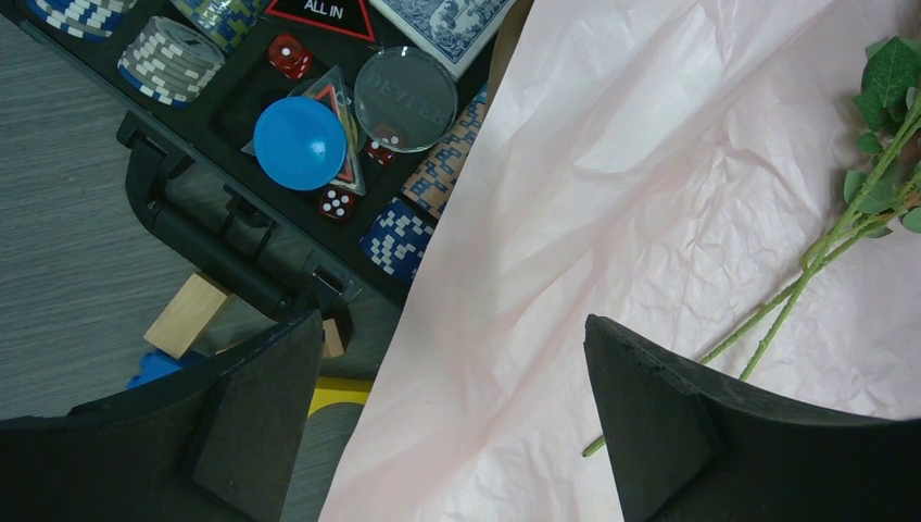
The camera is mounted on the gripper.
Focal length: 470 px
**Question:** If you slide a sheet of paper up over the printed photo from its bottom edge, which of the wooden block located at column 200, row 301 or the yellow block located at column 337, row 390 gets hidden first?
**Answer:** the yellow block

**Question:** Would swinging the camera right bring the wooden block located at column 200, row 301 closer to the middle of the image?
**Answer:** no

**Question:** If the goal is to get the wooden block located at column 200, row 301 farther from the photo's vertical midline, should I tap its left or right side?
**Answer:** right

